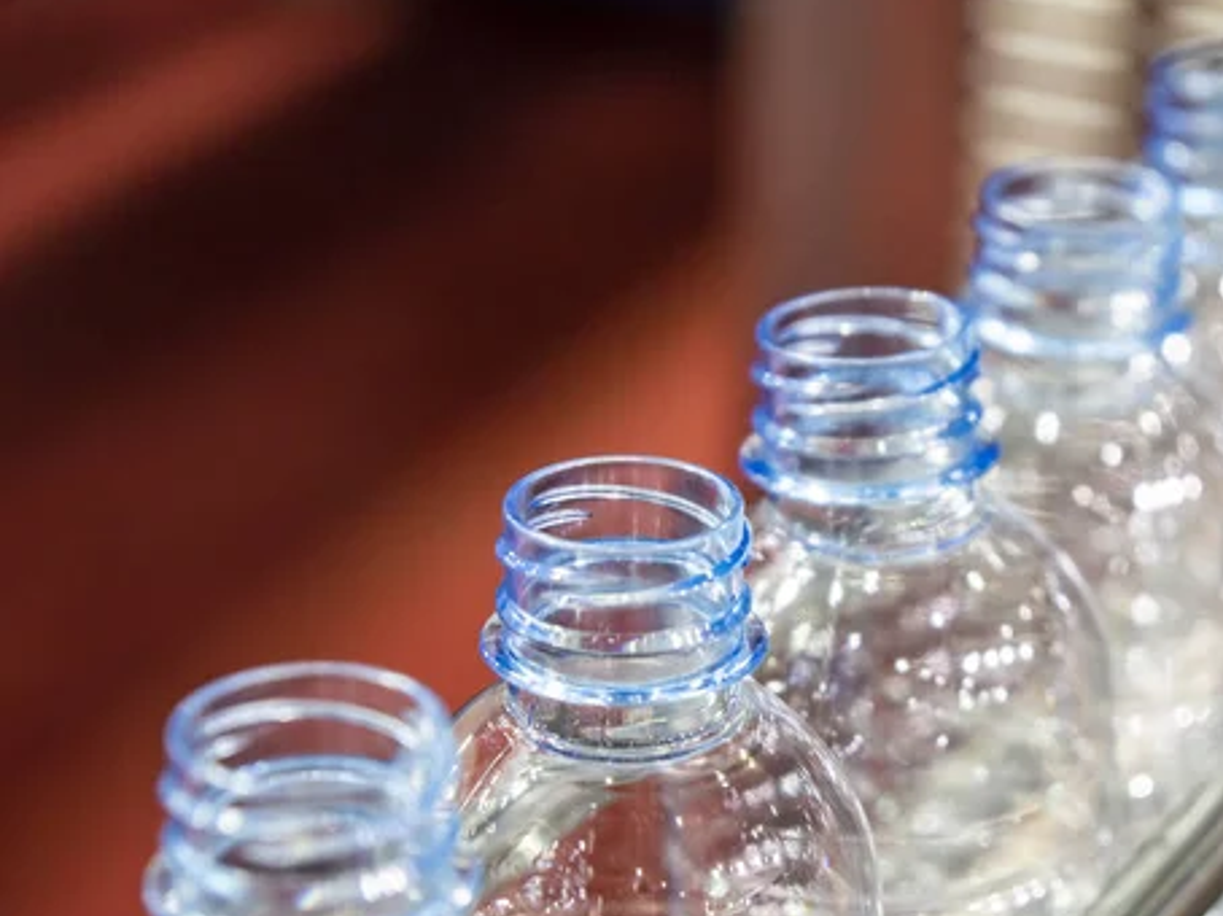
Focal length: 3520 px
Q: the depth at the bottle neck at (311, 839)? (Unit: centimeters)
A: 34.5 centimeters
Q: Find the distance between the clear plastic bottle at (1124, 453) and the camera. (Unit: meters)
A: 0.497 meters
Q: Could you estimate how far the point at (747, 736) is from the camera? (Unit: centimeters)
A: 39.8 centimeters
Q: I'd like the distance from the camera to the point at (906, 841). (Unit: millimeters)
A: 462 millimeters
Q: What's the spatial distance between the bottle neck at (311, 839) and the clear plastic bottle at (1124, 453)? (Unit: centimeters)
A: 18.3 centimeters
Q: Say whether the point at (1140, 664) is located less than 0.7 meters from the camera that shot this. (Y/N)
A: Y
